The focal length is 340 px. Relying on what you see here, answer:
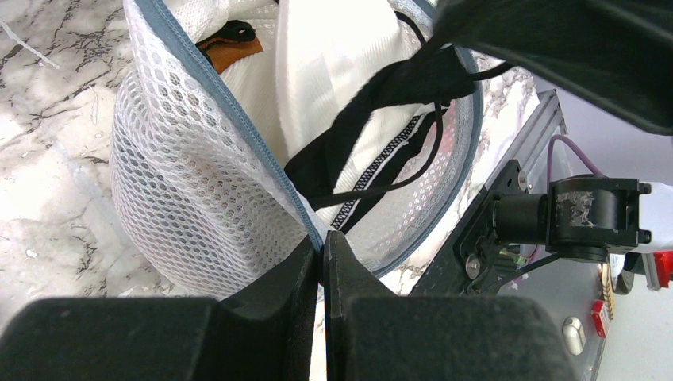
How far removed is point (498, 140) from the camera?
1.560 feet

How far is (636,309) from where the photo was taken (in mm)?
1311

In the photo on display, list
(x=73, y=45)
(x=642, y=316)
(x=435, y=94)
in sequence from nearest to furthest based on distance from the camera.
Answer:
(x=435, y=94)
(x=73, y=45)
(x=642, y=316)

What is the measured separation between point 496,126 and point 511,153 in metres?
0.06

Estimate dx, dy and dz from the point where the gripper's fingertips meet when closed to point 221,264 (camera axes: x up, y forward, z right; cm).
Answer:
(-1.2, -0.2, -4.3)

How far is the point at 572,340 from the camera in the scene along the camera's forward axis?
0.61 meters

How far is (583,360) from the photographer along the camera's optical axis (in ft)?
2.23

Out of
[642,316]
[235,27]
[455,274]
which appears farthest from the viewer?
[642,316]

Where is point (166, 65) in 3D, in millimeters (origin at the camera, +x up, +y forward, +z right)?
(36, 95, -49)

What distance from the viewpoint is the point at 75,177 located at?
173mm

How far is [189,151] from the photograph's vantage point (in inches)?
4.42

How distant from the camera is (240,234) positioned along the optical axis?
13.6cm

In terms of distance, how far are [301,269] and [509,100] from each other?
0.50 meters

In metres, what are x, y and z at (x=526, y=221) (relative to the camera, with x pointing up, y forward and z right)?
(-0.031, 0.403, 0.220)

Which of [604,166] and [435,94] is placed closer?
[435,94]

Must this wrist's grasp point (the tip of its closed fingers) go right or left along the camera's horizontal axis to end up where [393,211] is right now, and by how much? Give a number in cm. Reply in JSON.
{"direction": "right", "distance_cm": 4.0}

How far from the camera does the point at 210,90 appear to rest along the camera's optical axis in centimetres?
9.9

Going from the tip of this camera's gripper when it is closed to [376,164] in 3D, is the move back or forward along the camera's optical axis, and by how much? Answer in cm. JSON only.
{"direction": "forward", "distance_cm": 6.7}

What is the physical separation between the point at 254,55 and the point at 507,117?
1.337ft

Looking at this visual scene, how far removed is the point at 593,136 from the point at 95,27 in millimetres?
719

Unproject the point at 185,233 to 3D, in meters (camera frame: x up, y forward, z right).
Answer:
(-0.016, 0.139, -0.063)

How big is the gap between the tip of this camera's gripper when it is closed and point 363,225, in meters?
0.06

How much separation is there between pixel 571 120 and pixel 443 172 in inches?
21.40

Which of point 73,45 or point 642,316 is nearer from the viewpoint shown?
point 73,45

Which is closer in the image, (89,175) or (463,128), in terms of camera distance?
(89,175)

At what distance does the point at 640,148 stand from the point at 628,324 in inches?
42.45

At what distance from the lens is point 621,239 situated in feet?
1.06
